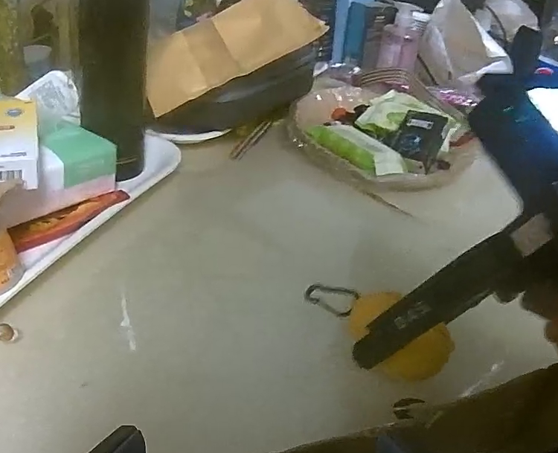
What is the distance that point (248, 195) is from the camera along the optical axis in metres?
0.538

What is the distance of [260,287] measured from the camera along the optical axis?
16.72 inches

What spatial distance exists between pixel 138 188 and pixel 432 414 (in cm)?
33.7

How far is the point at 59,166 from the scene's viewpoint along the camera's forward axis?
1.415 feet

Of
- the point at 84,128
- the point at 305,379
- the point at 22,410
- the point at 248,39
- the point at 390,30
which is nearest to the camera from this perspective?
the point at 22,410

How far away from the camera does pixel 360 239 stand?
499 mm

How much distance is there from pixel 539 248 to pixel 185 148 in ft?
1.502

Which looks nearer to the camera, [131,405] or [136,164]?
[131,405]

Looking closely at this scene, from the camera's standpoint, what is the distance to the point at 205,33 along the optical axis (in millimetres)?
591

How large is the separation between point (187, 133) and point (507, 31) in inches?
33.77

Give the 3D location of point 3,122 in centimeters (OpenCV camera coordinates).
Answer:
(-21.9, -9.1, 40.3)

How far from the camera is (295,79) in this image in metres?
0.658

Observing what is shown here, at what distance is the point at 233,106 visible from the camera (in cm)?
59.0

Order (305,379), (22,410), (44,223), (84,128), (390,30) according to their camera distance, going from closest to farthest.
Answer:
(22,410) < (305,379) < (44,223) < (84,128) < (390,30)

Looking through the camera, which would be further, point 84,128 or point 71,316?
point 84,128

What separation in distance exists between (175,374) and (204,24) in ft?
1.360

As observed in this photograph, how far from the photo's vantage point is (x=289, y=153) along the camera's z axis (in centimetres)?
62.7

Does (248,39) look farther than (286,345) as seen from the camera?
Yes

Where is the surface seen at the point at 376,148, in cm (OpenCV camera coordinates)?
(10.4, -8.5, 58.2)

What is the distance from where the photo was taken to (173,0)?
2.480ft

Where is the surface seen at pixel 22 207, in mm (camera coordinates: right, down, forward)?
(-206, -21, 414)

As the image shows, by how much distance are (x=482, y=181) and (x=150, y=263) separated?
0.415 meters

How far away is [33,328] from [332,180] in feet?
1.127
